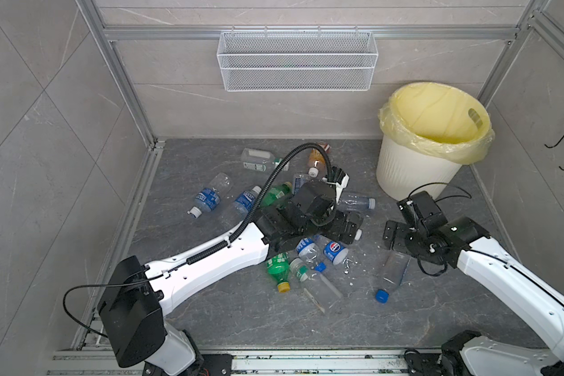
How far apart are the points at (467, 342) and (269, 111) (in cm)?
86.9
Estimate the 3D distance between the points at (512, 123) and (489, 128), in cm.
22.6
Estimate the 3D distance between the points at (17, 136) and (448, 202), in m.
1.149
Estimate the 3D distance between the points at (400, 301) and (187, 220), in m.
0.652
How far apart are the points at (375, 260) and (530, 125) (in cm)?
59.0
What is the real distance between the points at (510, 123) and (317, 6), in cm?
70.2
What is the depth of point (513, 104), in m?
1.002
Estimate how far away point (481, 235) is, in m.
0.553
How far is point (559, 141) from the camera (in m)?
0.827
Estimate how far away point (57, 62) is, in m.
0.789
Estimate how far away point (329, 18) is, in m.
0.922
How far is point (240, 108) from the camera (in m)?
1.164
